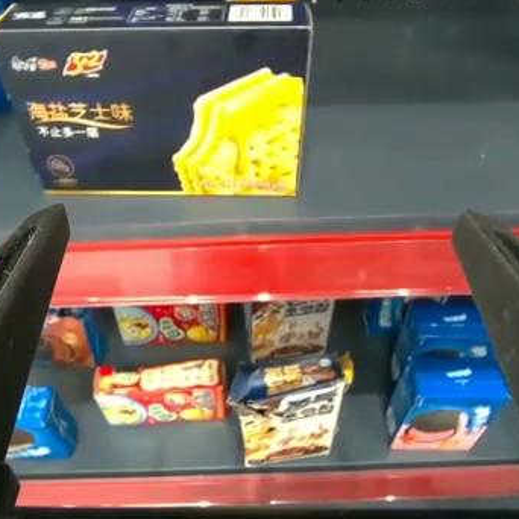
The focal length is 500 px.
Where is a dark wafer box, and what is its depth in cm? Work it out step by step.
Position in the image: (154, 97)
Opposite edges: (9, 97), (305, 97)
Size in the image = 305 - 9 = 296 px
Actual size ≈ 14.6 cm
Depth = focal length × actual size / size in the image = 500 × 14.6 / 296 = 24.7 cm
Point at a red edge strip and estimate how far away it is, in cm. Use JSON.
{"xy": [237, 264], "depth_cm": 27.0}
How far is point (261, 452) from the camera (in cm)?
51.5
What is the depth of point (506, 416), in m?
0.57
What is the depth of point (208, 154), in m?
0.26
